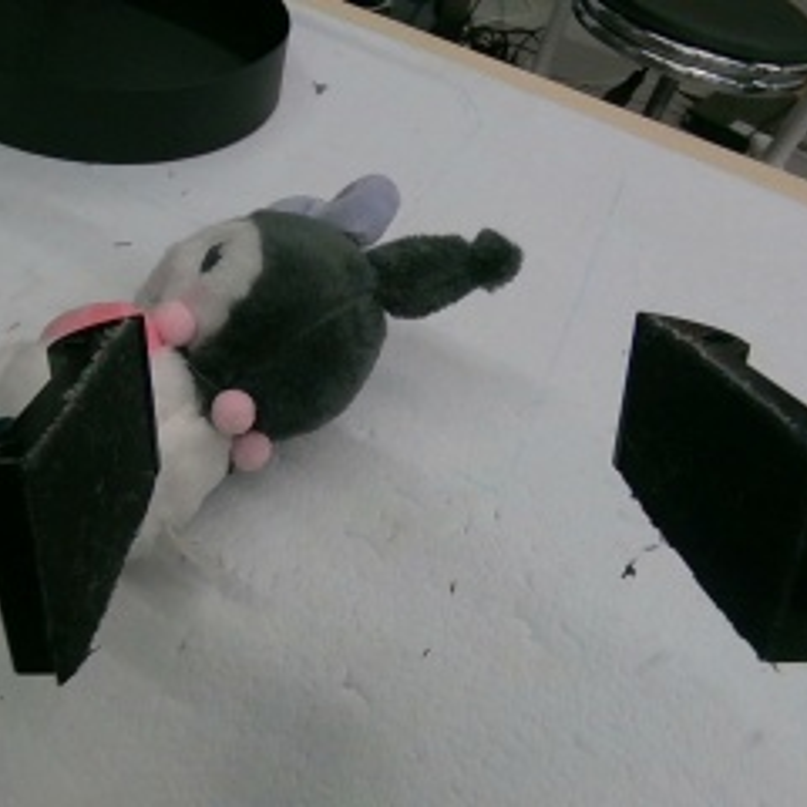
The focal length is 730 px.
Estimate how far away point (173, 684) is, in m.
0.157
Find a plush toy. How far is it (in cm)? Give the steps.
Location: (267, 294)
Opposite edges: (205, 230), (339, 412)
Size in pixels = √((339 - 205)² + (412 - 230)²) = 226 px
Physical size ≈ 5.3 cm
Depth = focal length × physical size / size in pixels = 730 × 5.3 / 226 = 17.1 cm
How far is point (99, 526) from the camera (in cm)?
8.8
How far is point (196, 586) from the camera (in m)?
0.173
